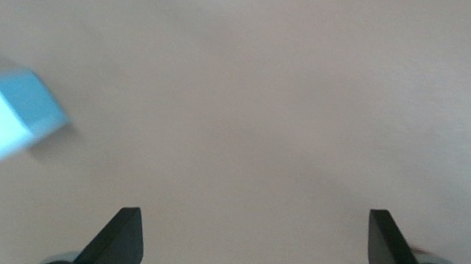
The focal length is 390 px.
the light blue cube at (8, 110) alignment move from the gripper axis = left 23.8cm / up 2.3cm
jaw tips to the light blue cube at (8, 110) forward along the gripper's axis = 18.8cm
